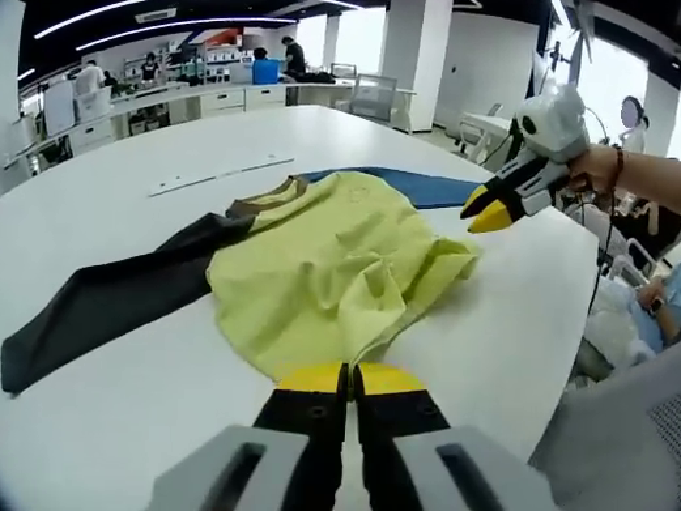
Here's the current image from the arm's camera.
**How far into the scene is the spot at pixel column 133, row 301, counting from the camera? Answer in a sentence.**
From the viewpoint of this photo, the spot at pixel column 133, row 301 is 21.8 cm away.

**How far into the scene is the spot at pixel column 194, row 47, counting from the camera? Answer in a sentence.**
From the viewpoint of this photo, the spot at pixel column 194, row 47 is 369.3 cm away.

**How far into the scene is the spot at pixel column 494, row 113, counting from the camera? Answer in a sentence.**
From the viewpoint of this photo, the spot at pixel column 494, row 113 is 247.9 cm away.

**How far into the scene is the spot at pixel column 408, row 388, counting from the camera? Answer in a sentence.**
From the viewpoint of this photo, the spot at pixel column 408, row 388 is 8.9 cm away.

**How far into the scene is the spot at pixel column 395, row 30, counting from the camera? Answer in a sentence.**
From the viewpoint of this photo, the spot at pixel column 395, row 30 is 332.2 cm away.

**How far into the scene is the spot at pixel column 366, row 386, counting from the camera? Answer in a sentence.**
From the viewpoint of this photo, the spot at pixel column 366, row 386 is 9.4 cm away.

